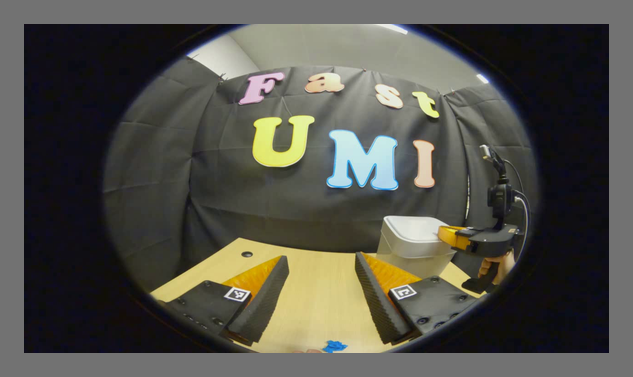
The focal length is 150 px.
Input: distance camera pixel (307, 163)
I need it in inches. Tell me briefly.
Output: Estimated at 27.6 inches.
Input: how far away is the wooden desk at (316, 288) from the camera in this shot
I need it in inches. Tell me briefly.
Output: 17.0 inches or so.
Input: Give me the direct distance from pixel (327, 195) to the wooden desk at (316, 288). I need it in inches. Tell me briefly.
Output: ~18.8 inches
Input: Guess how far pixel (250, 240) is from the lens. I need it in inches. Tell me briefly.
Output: Approximately 30.4 inches.
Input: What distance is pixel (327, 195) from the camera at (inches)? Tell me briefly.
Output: I'd estimate 27.6 inches.
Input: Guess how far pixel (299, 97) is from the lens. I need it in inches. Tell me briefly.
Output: Close to 27.0 inches.
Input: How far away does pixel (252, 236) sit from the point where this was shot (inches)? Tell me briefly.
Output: Roughly 29.7 inches.
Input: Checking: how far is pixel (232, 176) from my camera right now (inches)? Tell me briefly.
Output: 28.6 inches from the camera.
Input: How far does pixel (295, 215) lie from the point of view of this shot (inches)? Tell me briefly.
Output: It's roughly 28.3 inches from the lens.
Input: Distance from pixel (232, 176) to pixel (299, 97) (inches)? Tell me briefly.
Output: 25.7 inches or so.
